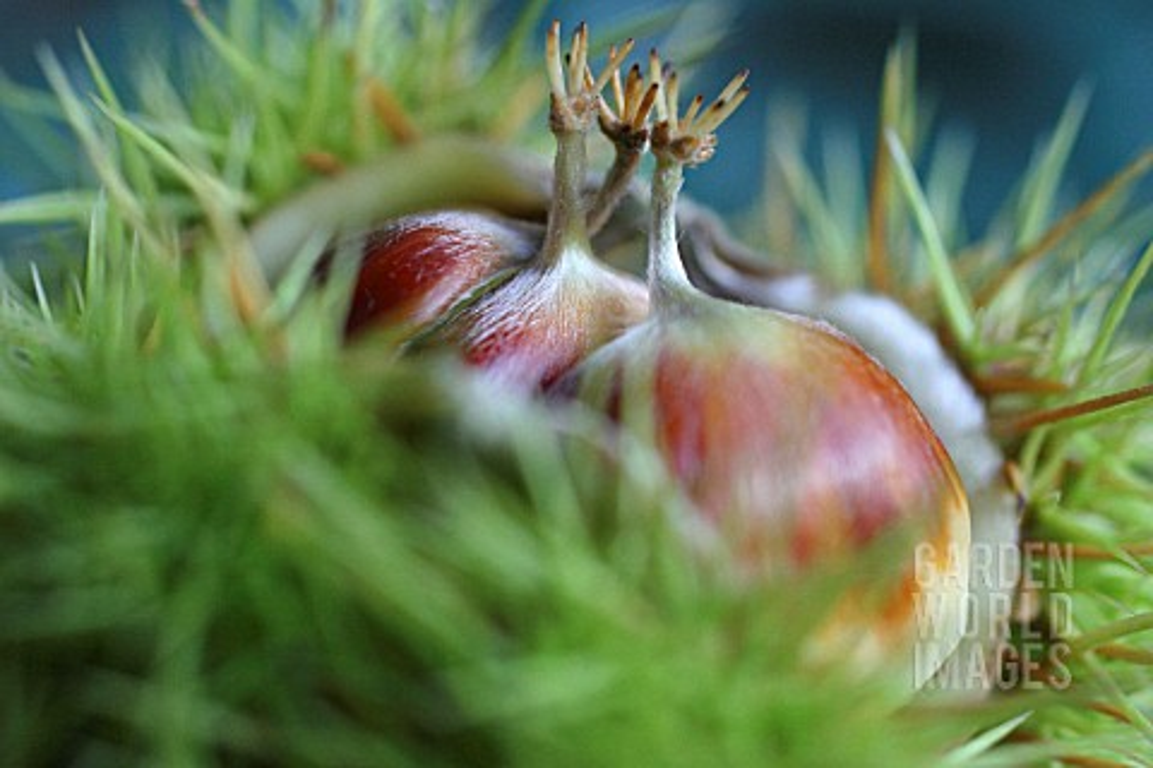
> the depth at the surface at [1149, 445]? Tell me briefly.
153 mm.
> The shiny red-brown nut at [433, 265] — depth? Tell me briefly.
138 mm.
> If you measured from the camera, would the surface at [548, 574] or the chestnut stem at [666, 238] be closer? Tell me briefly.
The surface at [548, 574] is nearer.
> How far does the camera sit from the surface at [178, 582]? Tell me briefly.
The camera is 110 mm from the surface at [178, 582].
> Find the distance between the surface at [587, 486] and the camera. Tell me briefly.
Close to 114 mm.
